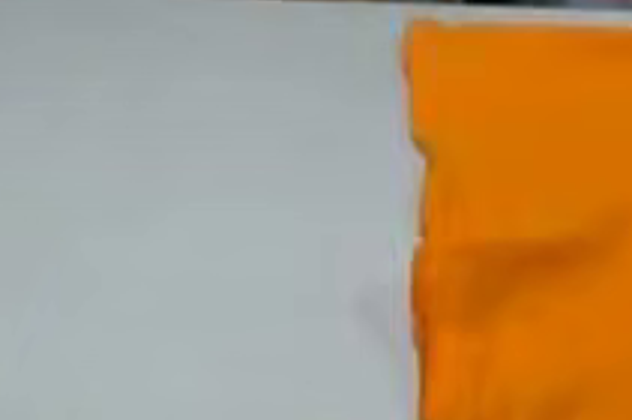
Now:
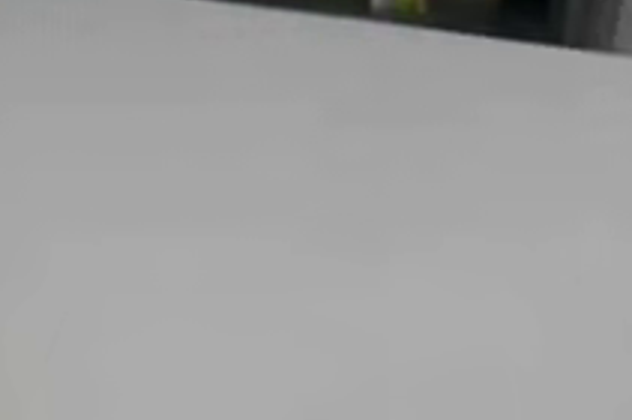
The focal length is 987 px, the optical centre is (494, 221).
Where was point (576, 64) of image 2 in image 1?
[514, 15]
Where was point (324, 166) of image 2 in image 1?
[355, 80]
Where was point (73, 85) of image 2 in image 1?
[184, 52]
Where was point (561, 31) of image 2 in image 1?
hidden
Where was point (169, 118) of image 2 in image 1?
[251, 64]
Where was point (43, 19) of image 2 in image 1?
[149, 19]
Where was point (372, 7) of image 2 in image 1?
hidden
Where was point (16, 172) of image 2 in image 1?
[169, 96]
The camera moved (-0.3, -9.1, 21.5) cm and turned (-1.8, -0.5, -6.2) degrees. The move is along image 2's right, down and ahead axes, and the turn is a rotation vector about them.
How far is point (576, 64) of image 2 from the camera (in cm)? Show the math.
Same point in image 1: (514, 15)
Lens distortion: small
Corrected for the turn = (514, 15) rotated by (1.8, 0.5, 6.2) degrees = (547, -14)
Parallax in y = -14 - 64 = -78 px
Pixels from centre = -14 - 221 = -235 px
Depth = (focal length · move down - pixels from centre · move ahead) / parallax = (987 · (-9.1) - (-235) · 21.5) / (-78) = (-8981.7 - (-5052.5)) / (-78) = -3929.2 / (-78) = 50.4 cm
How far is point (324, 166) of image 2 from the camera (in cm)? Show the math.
Same point in image 1: (355, 80)
Lens distortion: small
Corrected for the turn = (355, 80) rotated by (1.8, 0.5, 6.2) degrees = (381, 35)
Parallax in y = 35 - 166 = -131 px
Pixels from centre = 35 - 221 = -186 px
Depth = (focal length · move down - pixels from centre · move ahead) / parallax = (987 · (-9.1) - (-186) · 21.5) / (-131) = (-8981.7 - (-3999)) / (-131) = -4982.7 / (-131) = 38.0 cm
